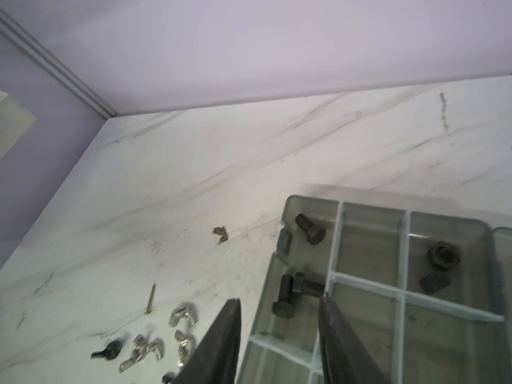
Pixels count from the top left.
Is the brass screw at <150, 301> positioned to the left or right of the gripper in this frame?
left
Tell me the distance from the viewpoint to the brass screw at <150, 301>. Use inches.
around 12.4 in
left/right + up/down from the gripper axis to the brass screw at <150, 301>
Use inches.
left by 7.2 in; down by 7.7 in
